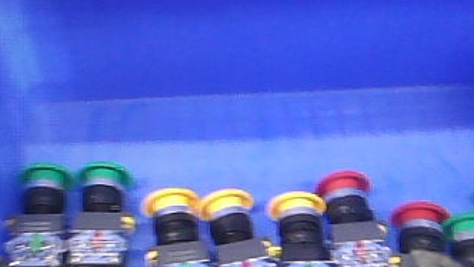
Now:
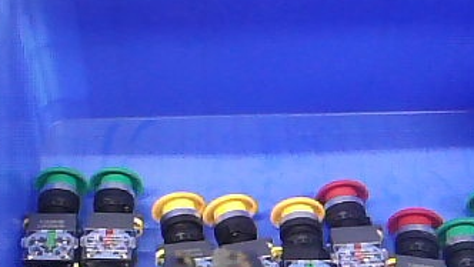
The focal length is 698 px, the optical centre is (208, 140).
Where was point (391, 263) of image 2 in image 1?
[395, 262]
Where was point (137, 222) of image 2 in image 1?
[127, 220]
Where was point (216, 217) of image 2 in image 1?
[210, 214]
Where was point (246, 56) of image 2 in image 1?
[239, 35]
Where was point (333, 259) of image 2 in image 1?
[333, 259]
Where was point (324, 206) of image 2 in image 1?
[325, 199]
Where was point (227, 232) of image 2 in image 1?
[223, 230]
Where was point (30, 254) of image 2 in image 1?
[15, 260]
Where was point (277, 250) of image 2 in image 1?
[276, 250]
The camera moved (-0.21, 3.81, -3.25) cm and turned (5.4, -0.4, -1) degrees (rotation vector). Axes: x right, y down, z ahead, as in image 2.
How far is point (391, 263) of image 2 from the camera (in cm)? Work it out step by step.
In image 1: (395, 262)
Lens distortion: small
Corrected for the turn = (395, 262) rotated by (-5.4, 0.4, 1) degrees = (402, 335)
Shift in y = 335 - 263 = 72 px
Pixels from centre = 335 - 140 = 195 px
Depth = (focal length · move down - pixels from centre · move ahead) / shift = (698 · 3.81 - 195 · (-3.25)) / 72 = (2659.38 - (-633.75)) / 72 = 3293.13 / 72 = 45.7 cm
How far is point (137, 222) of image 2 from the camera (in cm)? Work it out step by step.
In image 1: (127, 220)
Lens distortion: small
Corrected for the turn = (127, 220) rotated by (-5.4, 0.4, 1) degrees = (129, 286)
Shift in y = 286 - 222 = 64 px
Pixels from centre = 286 - 140 = 146 px
Depth = (focal length · move down - pixels from centre · move ahead) / shift = (698 · 3.81 - 146 · (-3.25)) / 64 = (2659.38 - (-474.5)) / 64 = 3133.88 / 64 = 49.0 cm
